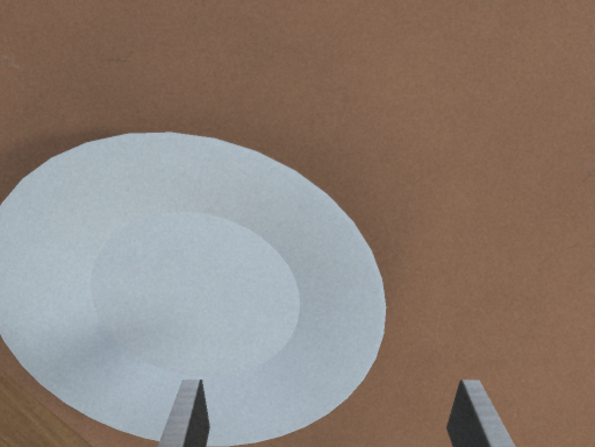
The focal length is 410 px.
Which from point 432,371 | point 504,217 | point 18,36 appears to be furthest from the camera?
point 432,371

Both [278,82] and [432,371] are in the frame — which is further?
[432,371]

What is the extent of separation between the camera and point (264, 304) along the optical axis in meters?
0.195

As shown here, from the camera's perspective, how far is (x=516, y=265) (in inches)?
7.41

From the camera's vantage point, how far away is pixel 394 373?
222 millimetres

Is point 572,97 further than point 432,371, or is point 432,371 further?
point 432,371

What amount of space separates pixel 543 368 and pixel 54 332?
0.251 meters

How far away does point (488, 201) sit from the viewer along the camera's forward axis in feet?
0.567

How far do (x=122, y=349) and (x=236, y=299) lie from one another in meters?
0.069

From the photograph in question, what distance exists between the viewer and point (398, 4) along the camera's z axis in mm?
138

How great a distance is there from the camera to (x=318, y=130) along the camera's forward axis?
0.522 feet

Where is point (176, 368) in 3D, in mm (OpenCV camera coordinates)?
(-64, 77, 216)

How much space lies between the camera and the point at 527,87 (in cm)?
15.1

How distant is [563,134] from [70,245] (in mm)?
206

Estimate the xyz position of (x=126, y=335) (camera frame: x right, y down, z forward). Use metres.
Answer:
(-0.086, 0.056, 0.205)

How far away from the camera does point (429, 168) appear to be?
166 millimetres

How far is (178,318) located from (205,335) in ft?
0.054
